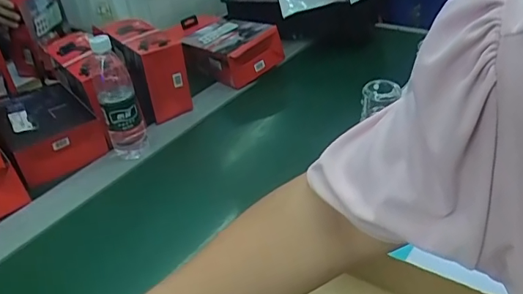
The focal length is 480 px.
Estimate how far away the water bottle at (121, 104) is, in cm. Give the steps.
Edge pixels: (98, 35), (136, 159)
Actual size ≈ 22.7 cm
Apparent size = √((136 - 98)² + (159 - 35)²) = 130 px
Depth = focal length · actual size / apparent size = 480 · 22.7 / 130 = 83.8 cm
